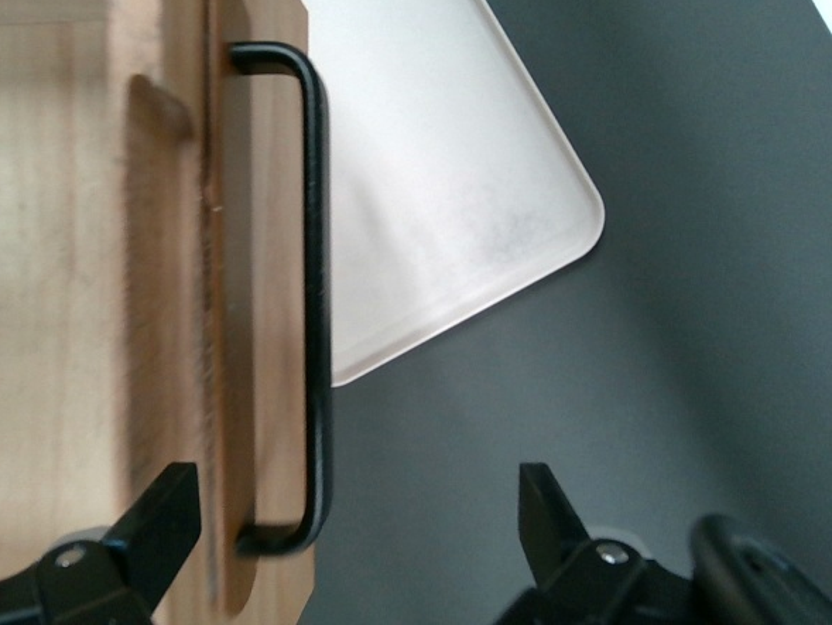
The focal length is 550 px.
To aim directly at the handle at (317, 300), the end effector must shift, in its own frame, up.
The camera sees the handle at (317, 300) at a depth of 171 mm.
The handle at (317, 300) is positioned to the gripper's left.
